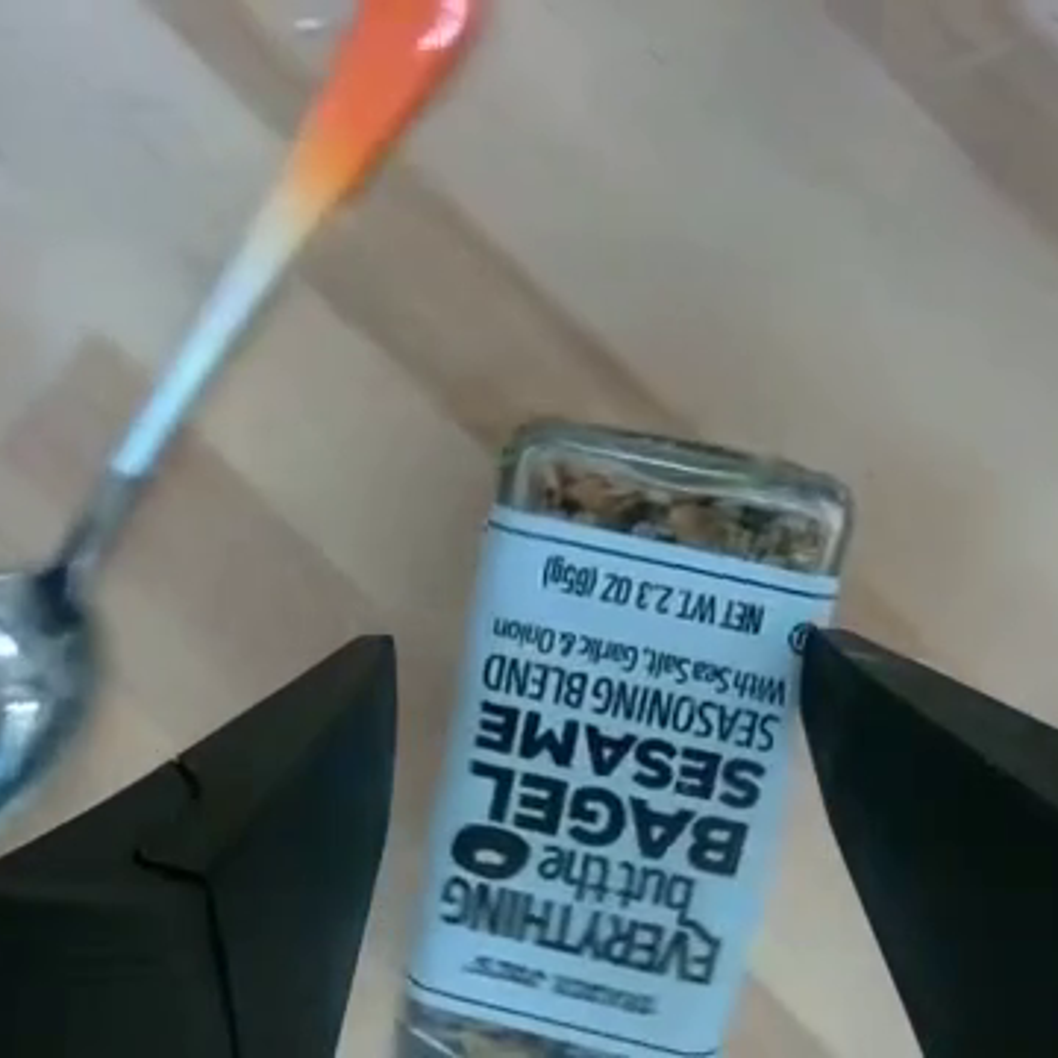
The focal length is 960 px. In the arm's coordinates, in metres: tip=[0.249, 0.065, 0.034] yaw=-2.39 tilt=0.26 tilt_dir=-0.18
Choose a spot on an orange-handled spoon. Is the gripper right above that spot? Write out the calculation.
Orange-handled spoon: at (183, 383)
Where the gripper would land: (623, 681)
Offset right in the picture ≈ -0.074 m
Offset up in the picture ≈ 0.034 m
Picture right, in the arm's axes = (cos(yaw), sin(yaw)) = (cos(-2.39), sin(-2.39)) = (-0.731, -0.683)
Picture up, in the arm's axes = (-sin(yaw), cos(yaw)) = (0.683, -0.731)
Move = offset right * picture right + offset up * picture up = -0.074 * (-0.731, -0.683) + 0.034 * (0.683, -0.731) = (0.077, 0.026) m
Goal = tip + move = (0.249, 0.065) + (0.077, 0.026) = (0.326, 0.091) m
Distance to move = sqrt(0.077^2 + 0.026^2) = 0.081 m
Lined up (within 0.02 m)? 0.081 >= 0.02, so no
